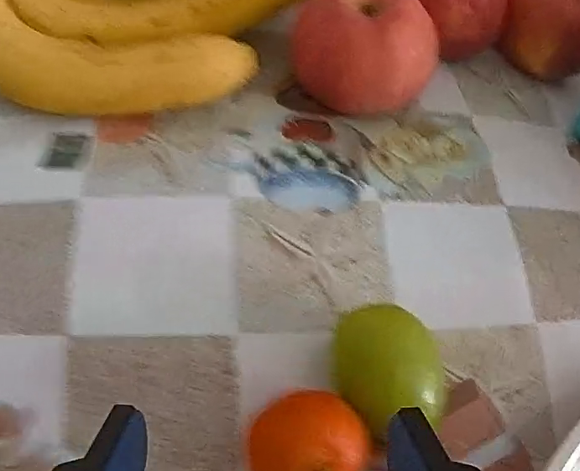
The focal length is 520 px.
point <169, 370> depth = 19 cm.
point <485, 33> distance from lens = 27 cm.
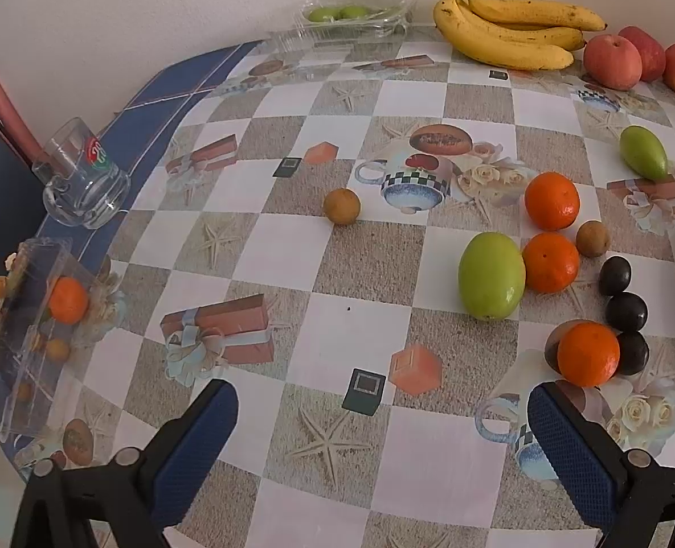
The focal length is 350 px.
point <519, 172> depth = 24 cm.
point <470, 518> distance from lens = 14 cm.
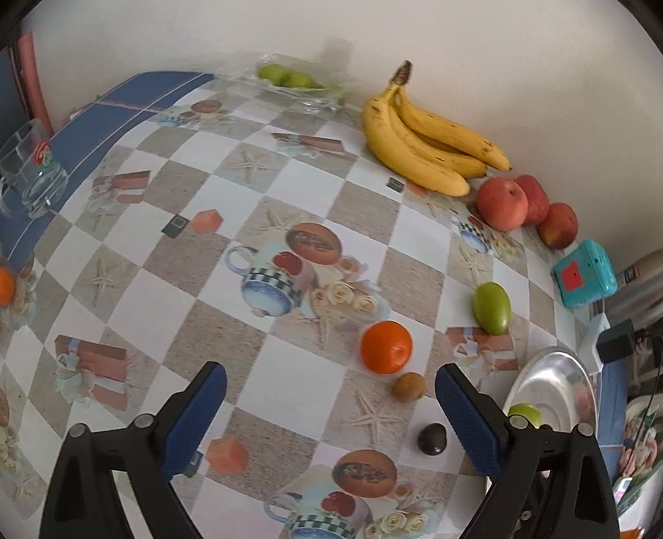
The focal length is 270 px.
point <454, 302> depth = 25 cm.
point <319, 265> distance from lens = 24 cm.
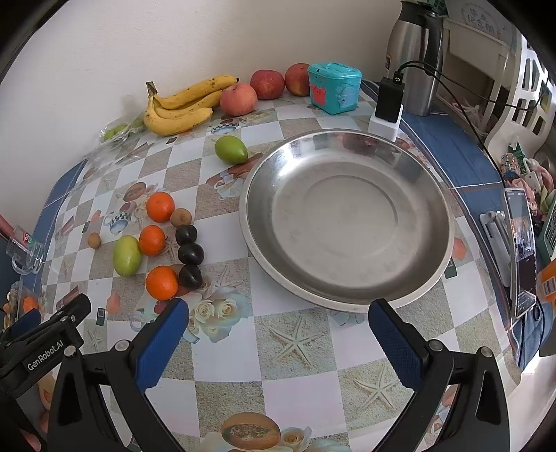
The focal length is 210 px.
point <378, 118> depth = 28 cm.
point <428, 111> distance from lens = 32 cm.
